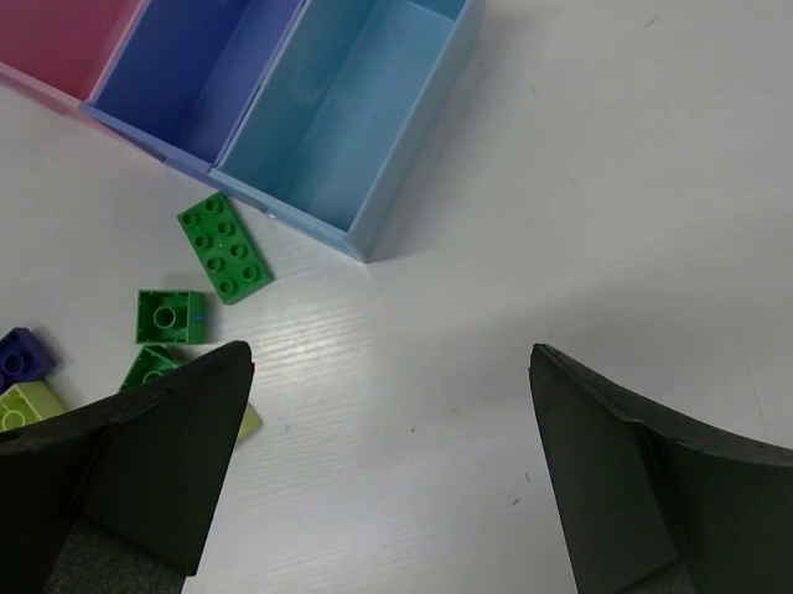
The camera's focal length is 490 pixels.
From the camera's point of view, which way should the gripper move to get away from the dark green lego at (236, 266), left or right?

right

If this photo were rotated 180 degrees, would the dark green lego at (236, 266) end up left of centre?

no

